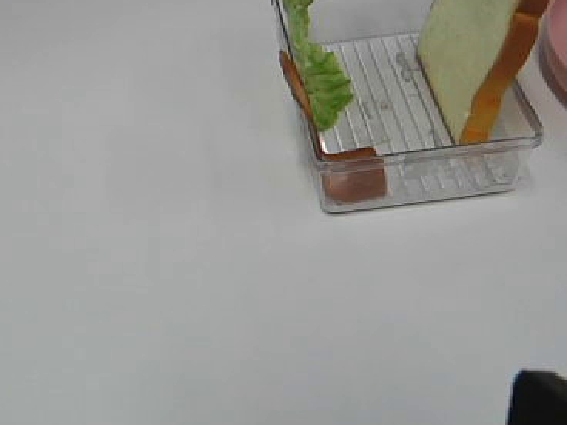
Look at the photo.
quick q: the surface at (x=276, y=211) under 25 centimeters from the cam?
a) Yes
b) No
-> b
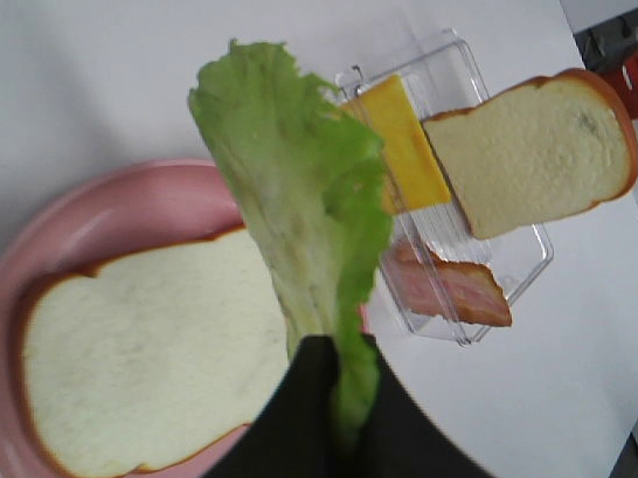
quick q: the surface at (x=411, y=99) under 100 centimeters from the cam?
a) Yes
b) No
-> a
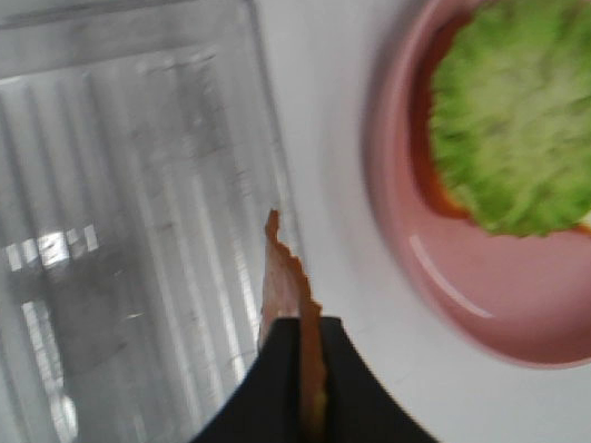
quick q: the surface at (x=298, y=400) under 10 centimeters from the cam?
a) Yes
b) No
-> a
